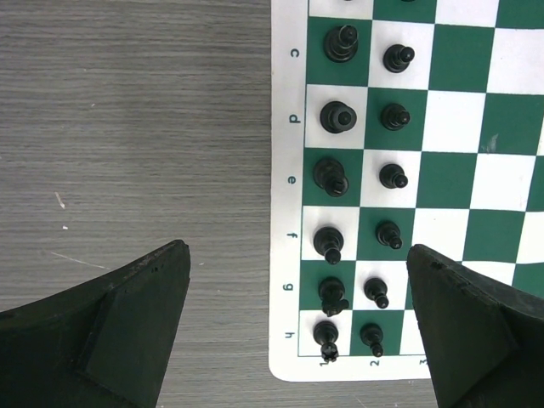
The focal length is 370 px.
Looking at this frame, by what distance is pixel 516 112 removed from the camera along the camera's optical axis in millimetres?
216

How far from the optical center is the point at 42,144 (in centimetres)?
22.9

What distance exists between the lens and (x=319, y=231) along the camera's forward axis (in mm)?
235

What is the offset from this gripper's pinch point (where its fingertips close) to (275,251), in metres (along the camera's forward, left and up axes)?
(0.093, 0.007, -0.012)

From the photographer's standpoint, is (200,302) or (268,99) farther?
(200,302)

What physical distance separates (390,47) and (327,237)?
4.69 inches

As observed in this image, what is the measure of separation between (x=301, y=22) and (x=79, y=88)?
0.437 ft

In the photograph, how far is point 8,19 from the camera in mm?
213

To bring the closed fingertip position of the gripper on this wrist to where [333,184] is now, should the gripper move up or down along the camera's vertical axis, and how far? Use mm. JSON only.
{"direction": "up", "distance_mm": 29}

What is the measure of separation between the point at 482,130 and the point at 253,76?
0.145 meters

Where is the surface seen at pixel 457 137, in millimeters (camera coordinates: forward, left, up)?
(221, -116, 42)

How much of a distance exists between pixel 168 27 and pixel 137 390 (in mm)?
186

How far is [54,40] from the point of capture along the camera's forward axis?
0.215 meters

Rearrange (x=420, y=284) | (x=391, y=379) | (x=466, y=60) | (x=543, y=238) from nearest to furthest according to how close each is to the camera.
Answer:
1. (x=420, y=284)
2. (x=466, y=60)
3. (x=543, y=238)
4. (x=391, y=379)

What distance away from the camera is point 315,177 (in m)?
0.224

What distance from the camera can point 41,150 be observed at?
23.0cm

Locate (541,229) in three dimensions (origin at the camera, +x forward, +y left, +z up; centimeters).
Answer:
(23.4, -18.3, -1.8)

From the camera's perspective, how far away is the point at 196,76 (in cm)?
21.8

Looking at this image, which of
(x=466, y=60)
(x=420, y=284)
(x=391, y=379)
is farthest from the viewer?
(x=391, y=379)

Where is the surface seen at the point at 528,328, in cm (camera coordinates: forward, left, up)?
(6.4, -4.8, -2.3)

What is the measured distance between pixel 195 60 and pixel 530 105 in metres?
0.205

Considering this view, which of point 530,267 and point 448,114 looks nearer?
point 448,114

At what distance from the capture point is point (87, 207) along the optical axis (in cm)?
23.9

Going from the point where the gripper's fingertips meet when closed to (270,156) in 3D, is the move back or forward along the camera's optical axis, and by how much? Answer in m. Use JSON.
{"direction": "forward", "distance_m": 0.079}

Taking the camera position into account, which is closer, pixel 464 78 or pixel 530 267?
pixel 464 78

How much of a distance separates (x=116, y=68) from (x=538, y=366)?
233 mm

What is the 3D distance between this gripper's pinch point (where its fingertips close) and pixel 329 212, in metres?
0.091
